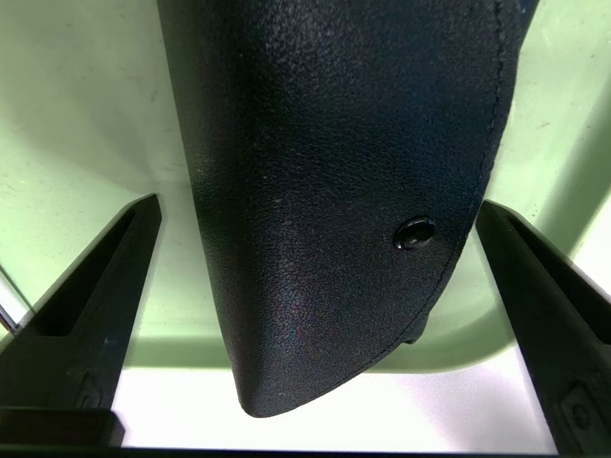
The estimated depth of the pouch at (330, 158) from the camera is 72 mm.
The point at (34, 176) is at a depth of 121 mm.
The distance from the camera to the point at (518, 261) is 97 mm.
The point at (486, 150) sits 79 mm from the camera.
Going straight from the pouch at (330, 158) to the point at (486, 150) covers 30 mm.
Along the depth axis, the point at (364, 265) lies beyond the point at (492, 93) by 21 mm.
